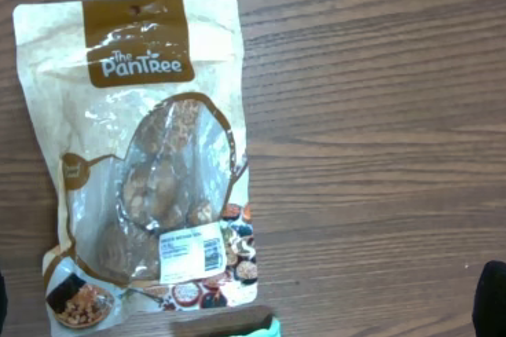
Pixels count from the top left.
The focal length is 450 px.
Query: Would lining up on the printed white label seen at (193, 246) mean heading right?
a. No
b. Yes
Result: a
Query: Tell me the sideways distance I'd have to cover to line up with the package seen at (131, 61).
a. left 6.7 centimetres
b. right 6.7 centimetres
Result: a
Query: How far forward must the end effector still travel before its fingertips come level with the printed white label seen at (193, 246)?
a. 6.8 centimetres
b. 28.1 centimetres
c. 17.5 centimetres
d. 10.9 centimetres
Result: c
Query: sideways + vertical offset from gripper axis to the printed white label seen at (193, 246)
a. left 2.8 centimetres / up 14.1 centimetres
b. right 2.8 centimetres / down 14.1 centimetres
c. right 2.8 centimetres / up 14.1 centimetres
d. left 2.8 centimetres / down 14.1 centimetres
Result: d
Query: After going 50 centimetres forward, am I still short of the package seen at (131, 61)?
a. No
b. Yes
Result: a
